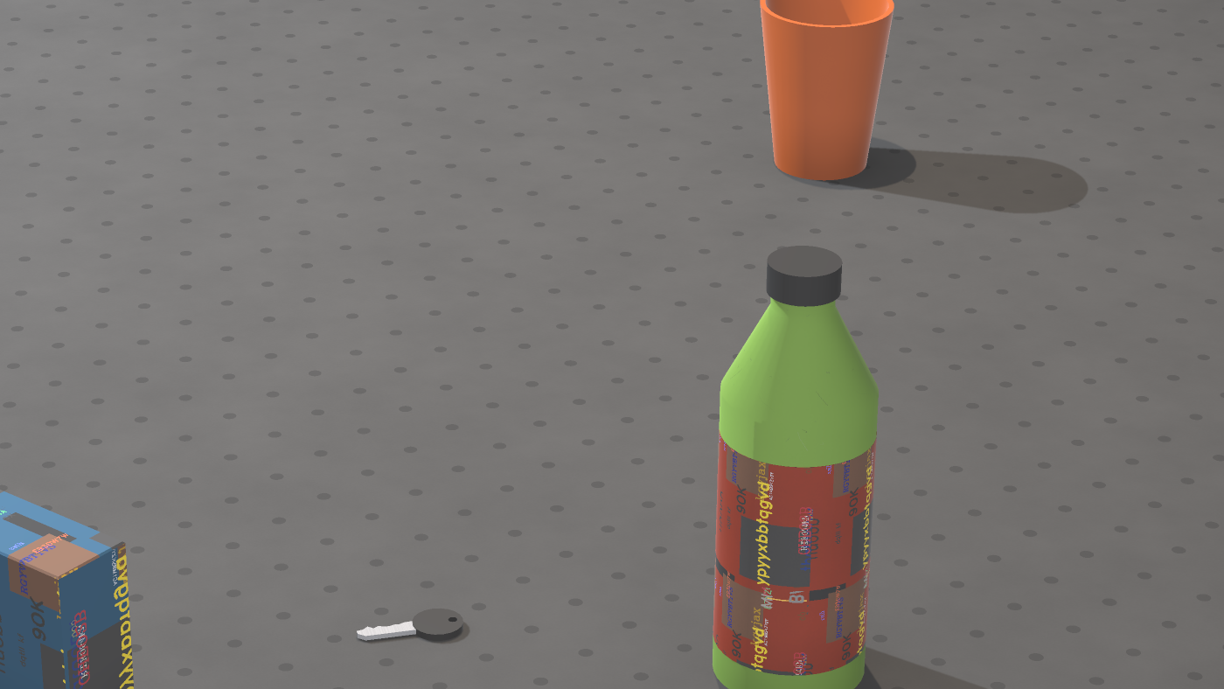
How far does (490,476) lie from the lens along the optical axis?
158.6 centimetres

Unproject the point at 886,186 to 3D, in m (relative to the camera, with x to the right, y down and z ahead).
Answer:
(0.154, -0.088, 1.898)

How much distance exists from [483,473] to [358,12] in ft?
2.023

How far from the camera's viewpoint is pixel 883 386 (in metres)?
1.675

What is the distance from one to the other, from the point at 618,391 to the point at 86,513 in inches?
10.85

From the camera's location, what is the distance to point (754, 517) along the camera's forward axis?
54.18 inches

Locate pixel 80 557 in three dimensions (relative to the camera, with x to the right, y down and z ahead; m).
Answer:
(-0.209, 0.084, 1.337)

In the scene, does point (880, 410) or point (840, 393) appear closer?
point (840, 393)

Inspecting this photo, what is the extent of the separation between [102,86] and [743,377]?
76.3 centimetres

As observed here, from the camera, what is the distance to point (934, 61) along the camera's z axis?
81.52 inches

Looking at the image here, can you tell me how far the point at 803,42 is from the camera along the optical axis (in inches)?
73.25

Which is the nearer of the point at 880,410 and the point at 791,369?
the point at 791,369

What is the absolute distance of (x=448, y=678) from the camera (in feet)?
4.679

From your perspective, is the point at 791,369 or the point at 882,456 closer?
the point at 791,369

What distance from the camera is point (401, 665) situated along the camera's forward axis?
1.435 meters

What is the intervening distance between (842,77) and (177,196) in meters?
0.373

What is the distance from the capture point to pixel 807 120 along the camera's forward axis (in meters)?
1.886
